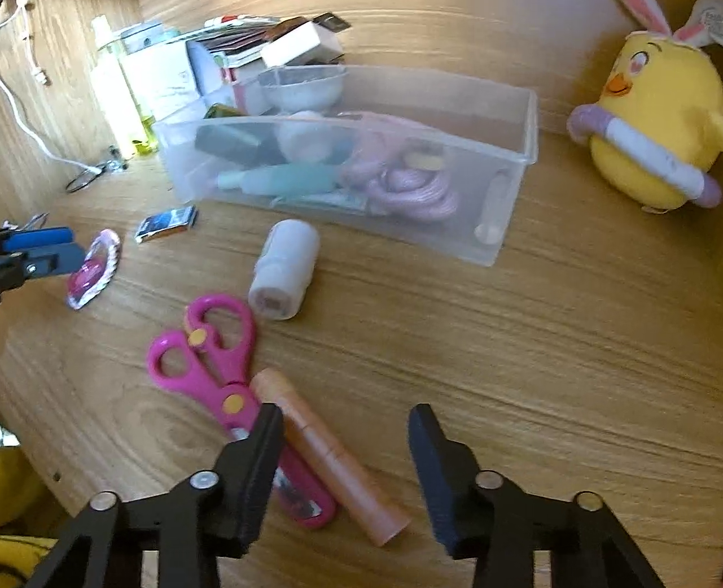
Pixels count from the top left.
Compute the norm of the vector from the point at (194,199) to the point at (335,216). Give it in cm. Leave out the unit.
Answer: 13.8
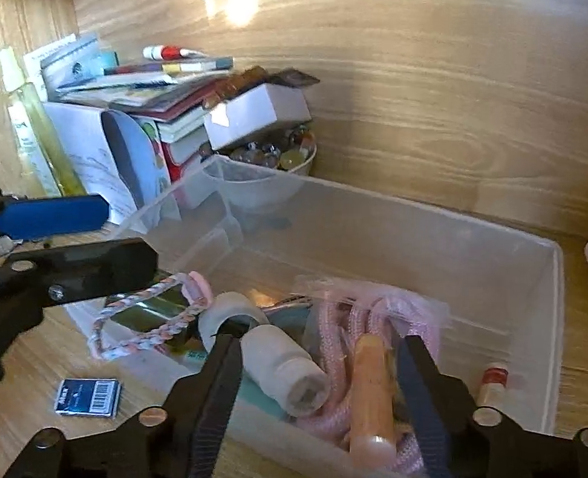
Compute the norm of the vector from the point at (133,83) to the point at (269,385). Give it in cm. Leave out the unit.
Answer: 28.4
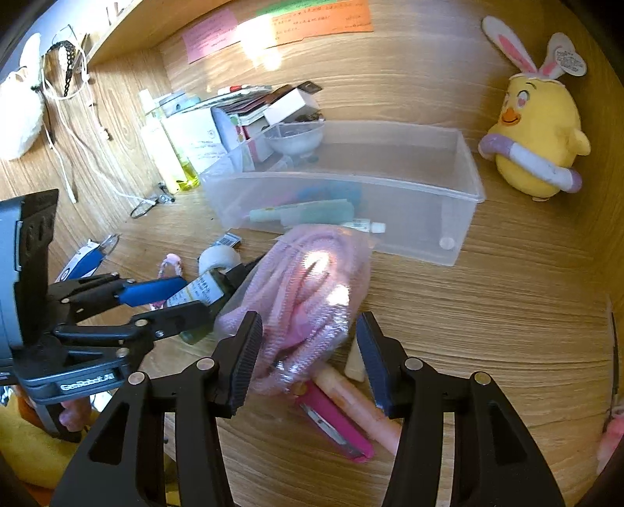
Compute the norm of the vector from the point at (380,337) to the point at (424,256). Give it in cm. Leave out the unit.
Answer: 12.3
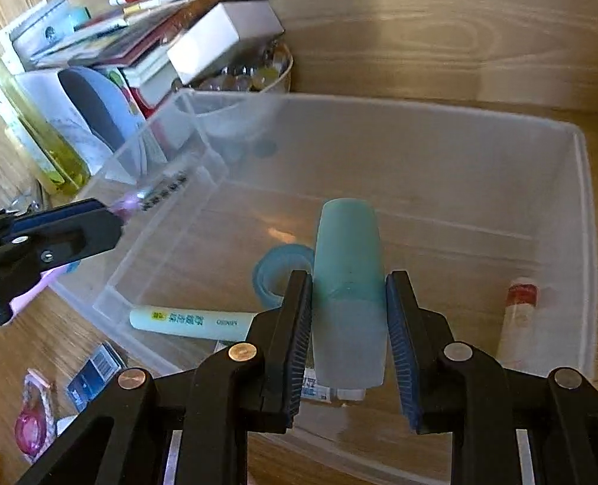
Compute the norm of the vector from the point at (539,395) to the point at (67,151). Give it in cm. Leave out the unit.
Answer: 42.7
